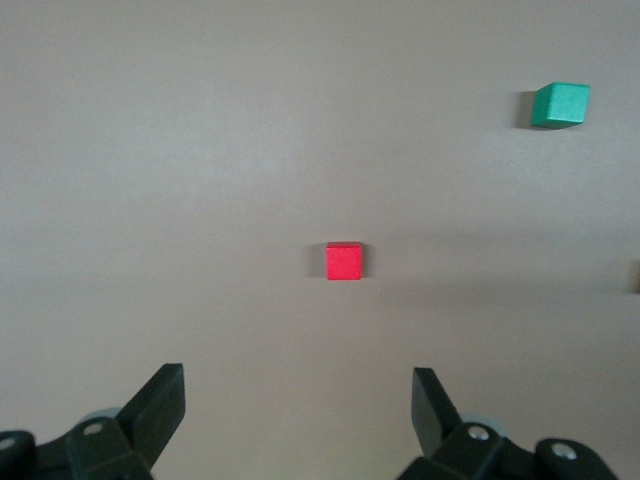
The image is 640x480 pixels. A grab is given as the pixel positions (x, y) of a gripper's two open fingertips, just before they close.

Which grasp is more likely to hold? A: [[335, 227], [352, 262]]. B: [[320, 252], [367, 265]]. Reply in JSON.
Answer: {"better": "B", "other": "finger_hits_object"}

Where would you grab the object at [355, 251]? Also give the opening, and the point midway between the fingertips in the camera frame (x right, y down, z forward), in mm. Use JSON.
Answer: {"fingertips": [[321, 259], [367, 259]], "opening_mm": 70, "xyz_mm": [32, 23, 590]}

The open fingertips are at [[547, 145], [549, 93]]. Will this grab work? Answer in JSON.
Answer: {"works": false, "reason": "finger_hits_object"}

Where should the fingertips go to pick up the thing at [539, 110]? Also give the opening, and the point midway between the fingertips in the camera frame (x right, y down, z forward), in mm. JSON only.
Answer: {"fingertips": [[524, 113], [587, 106]], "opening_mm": 87, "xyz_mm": [328, -189, 542]}

